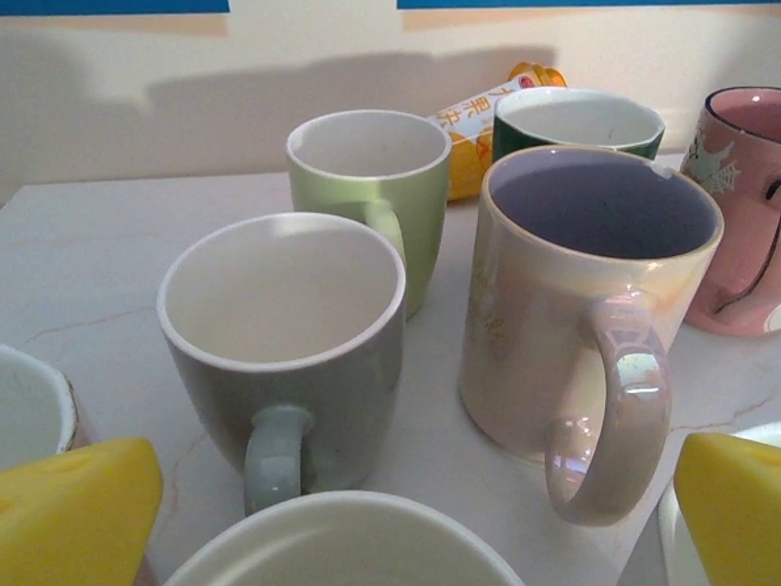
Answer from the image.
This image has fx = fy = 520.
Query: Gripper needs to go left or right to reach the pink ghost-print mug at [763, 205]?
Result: Right, judging by the image.
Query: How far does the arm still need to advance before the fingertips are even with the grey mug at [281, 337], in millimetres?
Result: About 106 millimetres, forward only.
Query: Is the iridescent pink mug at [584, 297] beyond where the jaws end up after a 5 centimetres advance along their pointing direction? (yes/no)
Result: yes
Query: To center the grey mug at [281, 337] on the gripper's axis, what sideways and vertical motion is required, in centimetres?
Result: It's 5.3 centimetres to the left and 4.2 centimetres down in the gripper's frame.
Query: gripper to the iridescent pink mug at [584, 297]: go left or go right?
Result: right
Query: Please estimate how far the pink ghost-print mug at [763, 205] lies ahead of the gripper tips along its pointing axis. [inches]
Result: About 6.4 inches, forward only.
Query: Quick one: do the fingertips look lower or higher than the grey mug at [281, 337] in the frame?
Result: In the frame, the fingertips appear lower than the grey mug at [281, 337].
